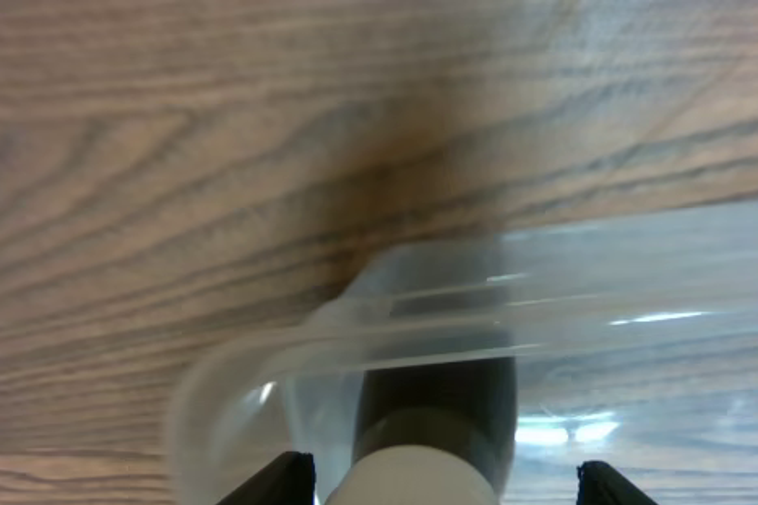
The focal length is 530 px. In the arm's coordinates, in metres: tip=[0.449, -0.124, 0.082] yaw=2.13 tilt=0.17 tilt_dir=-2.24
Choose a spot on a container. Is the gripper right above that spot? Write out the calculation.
Container: pixel (727, 333)
Spot straight below the gripper: (456, 319)
Error right in the image ≈ 0.090 m
Error up in the image ≈ -0.002 m
Image right, in the arm's axes = (cos(yaw), sin(yaw)) = (cos(2.13), sin(2.13)) = (-0.531, 0.848)
Image up, in the arm's axes = (-sin(yaw), cos(yaw)) = (-0.848, -0.531)
Move = error right · image right + error up · image up = 0.090 · (-0.531, 0.848) + (-0.002) · (-0.848, -0.531) = (-0.046, 0.077) m
Target = tip + move = (0.449, -0.124) + (-0.046, 0.077) = (0.403, -0.047) m
Length of the move = √((-0.046)² + 0.077²) = 0.090 m
Lined up (within 0.02 m)? 0.090 ≥ 0.02, so no
